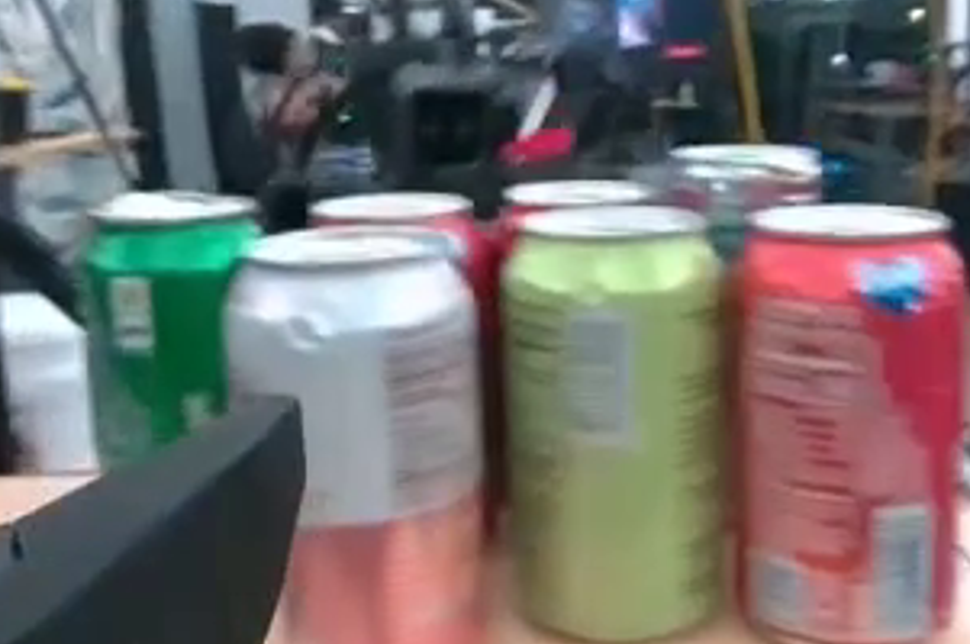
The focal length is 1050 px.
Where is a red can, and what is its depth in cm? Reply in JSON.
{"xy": [852, 426], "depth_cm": 27.9}
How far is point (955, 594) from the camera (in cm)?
30.3
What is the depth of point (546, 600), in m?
0.306
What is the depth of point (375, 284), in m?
0.258
